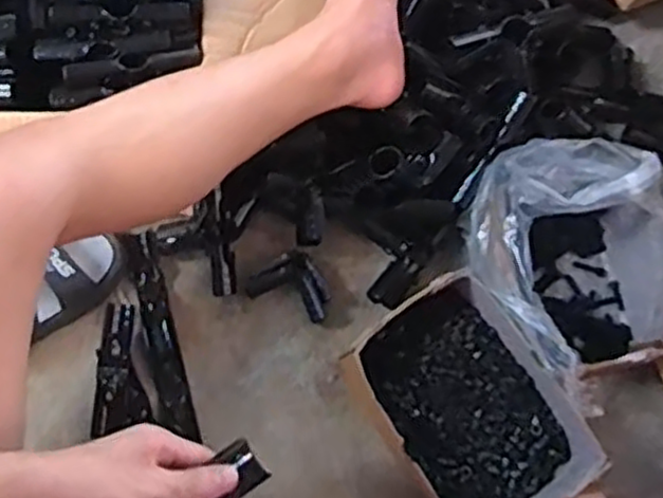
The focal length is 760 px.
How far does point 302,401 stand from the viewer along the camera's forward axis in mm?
789

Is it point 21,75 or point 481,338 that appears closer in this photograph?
point 21,75

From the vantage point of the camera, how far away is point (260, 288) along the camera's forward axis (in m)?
0.808

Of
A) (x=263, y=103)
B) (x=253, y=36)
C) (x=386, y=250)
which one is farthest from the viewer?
(x=386, y=250)

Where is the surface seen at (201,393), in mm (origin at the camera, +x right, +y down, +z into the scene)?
(-134, 145, 778)

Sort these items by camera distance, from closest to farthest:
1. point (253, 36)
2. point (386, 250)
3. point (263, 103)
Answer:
point (263, 103) → point (253, 36) → point (386, 250)

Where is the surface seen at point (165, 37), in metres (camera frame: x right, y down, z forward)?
(-0.159, -0.203, 0.696)

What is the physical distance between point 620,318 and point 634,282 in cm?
4.0

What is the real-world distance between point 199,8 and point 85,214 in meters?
0.259

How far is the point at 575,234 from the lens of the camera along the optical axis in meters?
0.840

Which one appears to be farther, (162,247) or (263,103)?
(162,247)

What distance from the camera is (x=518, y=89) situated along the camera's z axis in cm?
79.3

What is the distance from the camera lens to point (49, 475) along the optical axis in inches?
18.67

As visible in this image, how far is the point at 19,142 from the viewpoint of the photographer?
21.62 inches

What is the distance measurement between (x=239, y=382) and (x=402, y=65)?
1.175 feet

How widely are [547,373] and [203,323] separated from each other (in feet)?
1.090

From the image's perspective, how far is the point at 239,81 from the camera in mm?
666

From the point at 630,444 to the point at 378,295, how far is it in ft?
0.945

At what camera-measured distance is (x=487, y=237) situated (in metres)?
0.747

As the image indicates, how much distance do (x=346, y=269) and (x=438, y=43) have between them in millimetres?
256

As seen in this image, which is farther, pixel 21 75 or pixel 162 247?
pixel 162 247

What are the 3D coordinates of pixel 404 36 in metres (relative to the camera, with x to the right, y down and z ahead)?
(0.073, -0.217, 0.768)

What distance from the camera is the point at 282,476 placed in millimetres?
780
